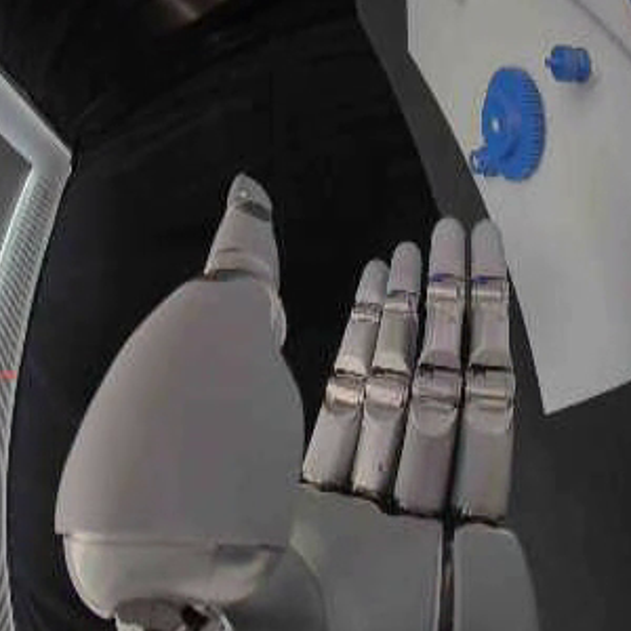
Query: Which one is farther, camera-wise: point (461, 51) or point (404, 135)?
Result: point (404, 135)
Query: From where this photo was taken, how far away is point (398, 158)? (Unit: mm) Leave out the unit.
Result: 765
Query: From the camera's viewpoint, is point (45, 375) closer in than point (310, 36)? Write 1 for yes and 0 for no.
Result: 1
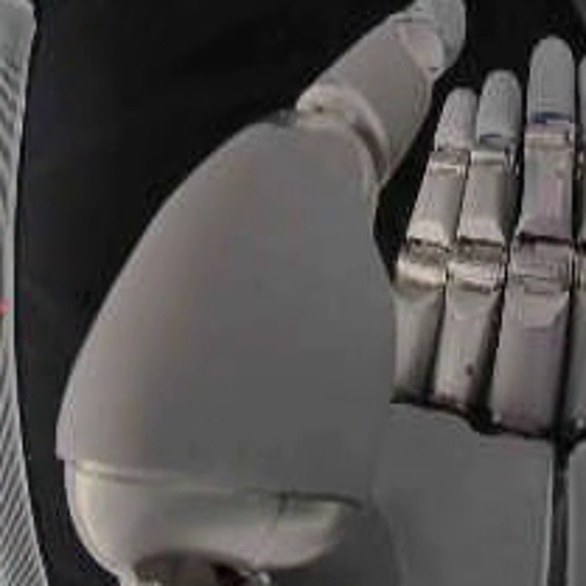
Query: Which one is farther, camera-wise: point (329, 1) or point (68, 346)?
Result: point (68, 346)
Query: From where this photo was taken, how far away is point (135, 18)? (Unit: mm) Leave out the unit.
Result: 966
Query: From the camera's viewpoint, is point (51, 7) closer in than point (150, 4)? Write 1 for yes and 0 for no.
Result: 0
